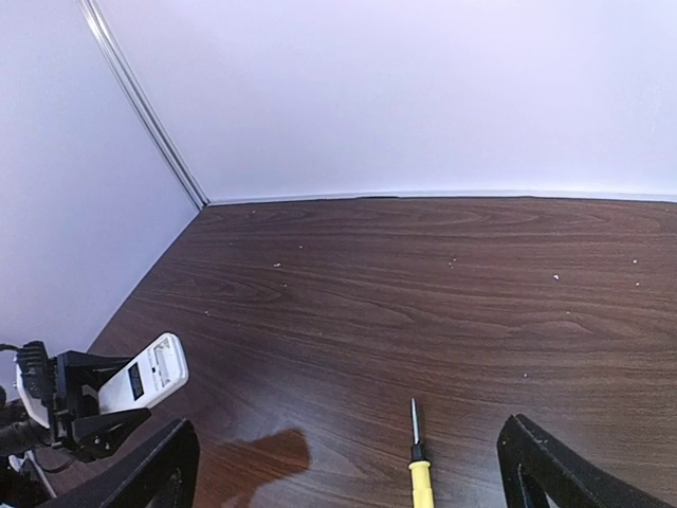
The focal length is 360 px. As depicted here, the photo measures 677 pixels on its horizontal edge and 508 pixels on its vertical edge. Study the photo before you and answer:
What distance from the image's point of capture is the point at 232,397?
41.1 centimetres

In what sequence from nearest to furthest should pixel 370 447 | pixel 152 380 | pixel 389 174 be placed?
pixel 152 380
pixel 370 447
pixel 389 174

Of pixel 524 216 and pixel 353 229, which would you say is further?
pixel 353 229

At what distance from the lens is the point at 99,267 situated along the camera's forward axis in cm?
66.7

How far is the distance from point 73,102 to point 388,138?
0.674 metres

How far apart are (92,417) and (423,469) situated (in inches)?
11.96

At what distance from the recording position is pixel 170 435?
0.078 m

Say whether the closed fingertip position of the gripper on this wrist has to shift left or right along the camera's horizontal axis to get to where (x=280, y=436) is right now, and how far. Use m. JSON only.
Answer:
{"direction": "left", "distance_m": 0.071}

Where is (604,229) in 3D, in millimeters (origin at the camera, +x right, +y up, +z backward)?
(356, 31, -401)

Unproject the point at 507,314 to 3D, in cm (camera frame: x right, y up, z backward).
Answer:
(18.4, -7.1, -37.2)

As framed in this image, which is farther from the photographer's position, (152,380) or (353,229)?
(353,229)

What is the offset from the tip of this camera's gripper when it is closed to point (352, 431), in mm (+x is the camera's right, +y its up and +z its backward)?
(7, -128, -243)

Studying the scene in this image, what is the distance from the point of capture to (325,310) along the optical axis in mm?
473

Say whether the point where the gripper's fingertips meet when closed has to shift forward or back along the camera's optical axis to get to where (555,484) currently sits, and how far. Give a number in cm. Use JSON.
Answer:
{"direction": "back", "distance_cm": 3.2}

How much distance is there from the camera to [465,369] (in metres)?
0.343

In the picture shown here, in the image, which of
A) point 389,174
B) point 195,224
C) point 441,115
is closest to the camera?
point 441,115

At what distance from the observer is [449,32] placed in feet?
1.335

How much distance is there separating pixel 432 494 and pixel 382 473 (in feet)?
0.177

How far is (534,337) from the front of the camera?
340 mm

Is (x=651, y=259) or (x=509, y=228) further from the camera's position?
(x=509, y=228)

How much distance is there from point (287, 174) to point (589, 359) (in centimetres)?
61.3

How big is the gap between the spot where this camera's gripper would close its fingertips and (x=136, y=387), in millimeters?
290

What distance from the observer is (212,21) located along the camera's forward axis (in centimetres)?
52.6

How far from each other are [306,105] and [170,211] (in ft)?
1.576

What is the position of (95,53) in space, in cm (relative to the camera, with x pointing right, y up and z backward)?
(-57.2, 45.7, -60.1)

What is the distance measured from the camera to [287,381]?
0.406 m

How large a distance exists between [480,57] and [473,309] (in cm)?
33.1
